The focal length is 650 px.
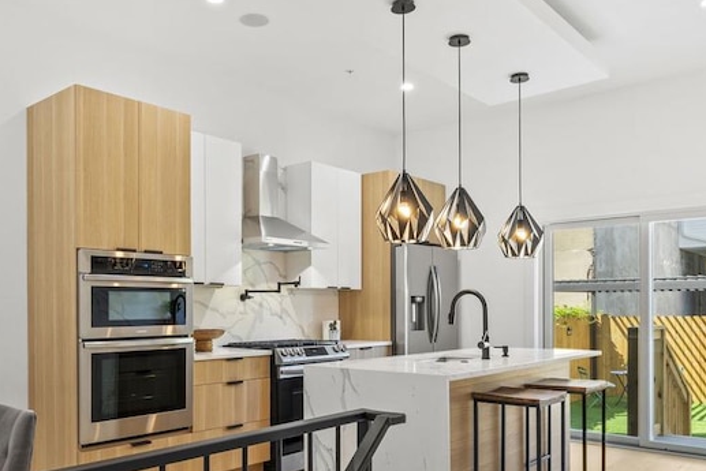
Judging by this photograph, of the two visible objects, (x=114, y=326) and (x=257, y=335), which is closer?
(x=114, y=326)

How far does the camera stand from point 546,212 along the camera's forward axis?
5797 mm

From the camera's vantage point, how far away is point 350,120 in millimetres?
6312

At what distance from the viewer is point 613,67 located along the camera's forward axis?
5076 mm

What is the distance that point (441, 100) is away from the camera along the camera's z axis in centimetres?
583

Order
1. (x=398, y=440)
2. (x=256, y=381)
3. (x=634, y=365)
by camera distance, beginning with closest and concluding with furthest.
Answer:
(x=398, y=440), (x=256, y=381), (x=634, y=365)

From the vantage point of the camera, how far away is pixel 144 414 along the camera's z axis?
3.65m

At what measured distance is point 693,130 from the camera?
203 inches

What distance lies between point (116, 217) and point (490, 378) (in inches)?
89.2

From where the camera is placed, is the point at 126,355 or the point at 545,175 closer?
the point at 126,355

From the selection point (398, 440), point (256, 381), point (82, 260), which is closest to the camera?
point (398, 440)

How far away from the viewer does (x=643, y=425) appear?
17.1 feet

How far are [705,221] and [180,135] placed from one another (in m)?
3.96

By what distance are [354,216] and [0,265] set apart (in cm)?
292

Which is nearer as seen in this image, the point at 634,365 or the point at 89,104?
the point at 89,104

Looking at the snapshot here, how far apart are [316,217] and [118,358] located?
2152mm

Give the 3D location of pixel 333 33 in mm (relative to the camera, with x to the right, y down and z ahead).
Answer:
(-131, -1254, 4267)

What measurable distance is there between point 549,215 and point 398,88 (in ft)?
5.59

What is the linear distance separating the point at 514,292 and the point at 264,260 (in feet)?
7.48

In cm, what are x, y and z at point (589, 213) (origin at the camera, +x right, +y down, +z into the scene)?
(196, -16, 558)

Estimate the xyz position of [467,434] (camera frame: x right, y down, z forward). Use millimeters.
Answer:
(575, 1012, 3218)

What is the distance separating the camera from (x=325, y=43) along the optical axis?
15.0 feet

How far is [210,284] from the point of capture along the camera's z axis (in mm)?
4672
